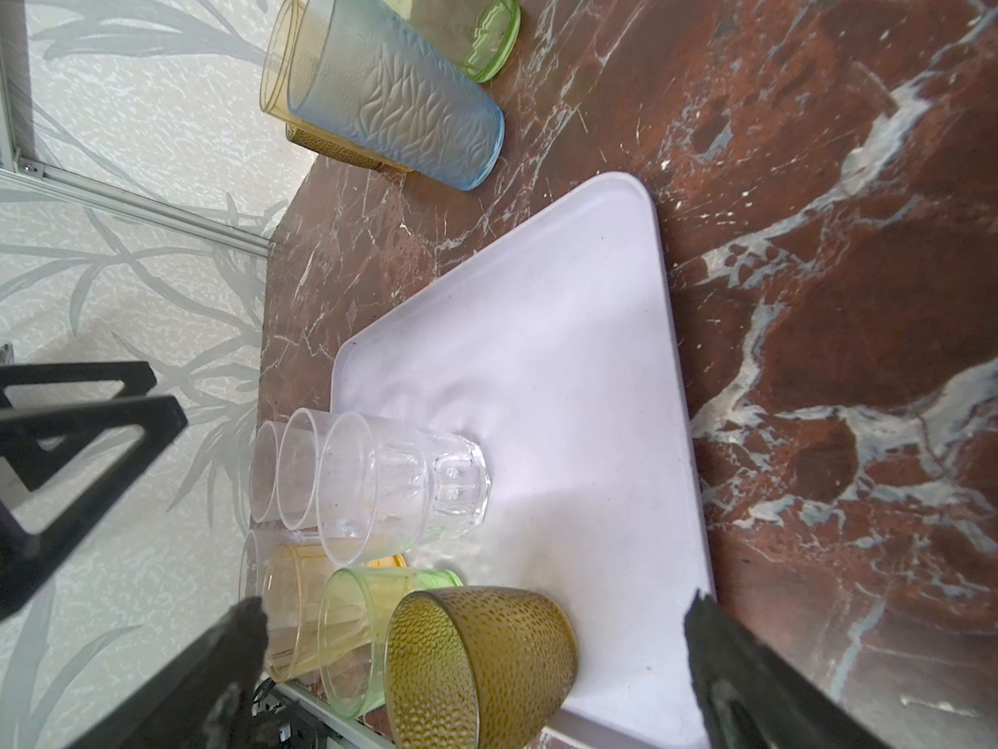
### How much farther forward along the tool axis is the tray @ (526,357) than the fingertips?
That'd be 19.0cm.

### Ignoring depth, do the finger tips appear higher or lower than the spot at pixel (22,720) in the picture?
In the picture, the finger tips appear higher than the spot at pixel (22,720).

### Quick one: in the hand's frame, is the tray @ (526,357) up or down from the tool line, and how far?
It's 2.6cm down in the gripper's frame.

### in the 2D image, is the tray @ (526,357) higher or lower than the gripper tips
In the 2D image, the tray @ (526,357) appears higher than the gripper tips.

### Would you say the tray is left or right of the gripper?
right

